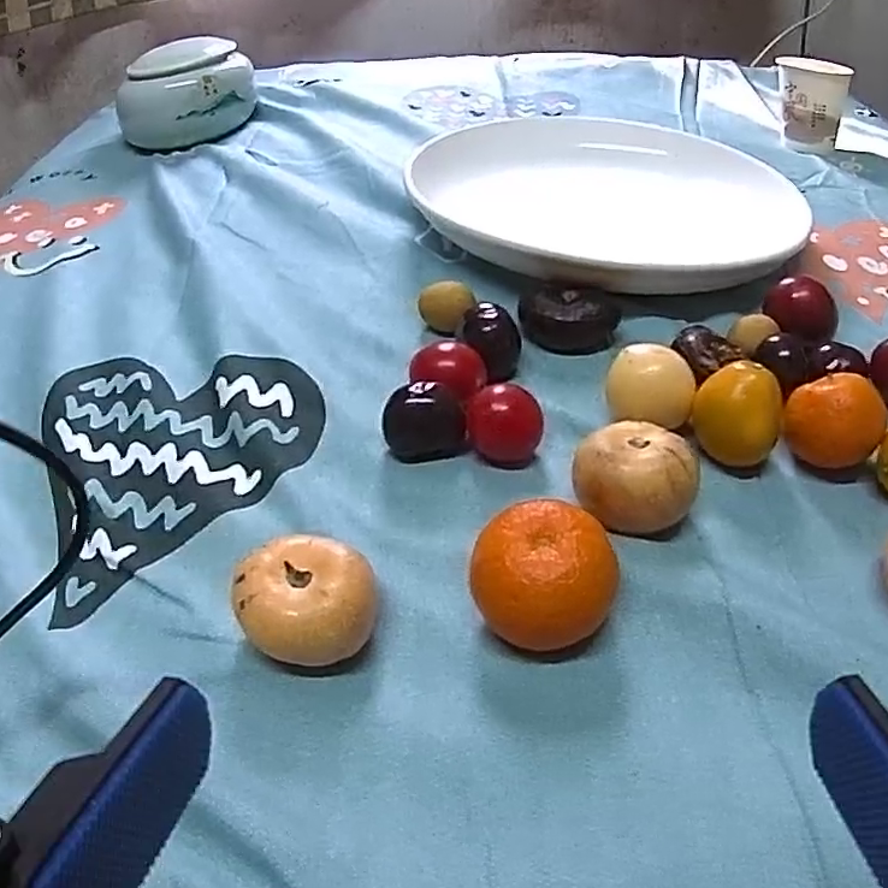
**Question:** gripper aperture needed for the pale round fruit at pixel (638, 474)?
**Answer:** It's about 1.7 in across.

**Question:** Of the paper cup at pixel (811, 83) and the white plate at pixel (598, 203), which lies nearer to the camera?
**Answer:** It looks like the white plate is nearer.

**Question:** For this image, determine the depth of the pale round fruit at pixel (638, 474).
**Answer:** 9.8 in, roughly.

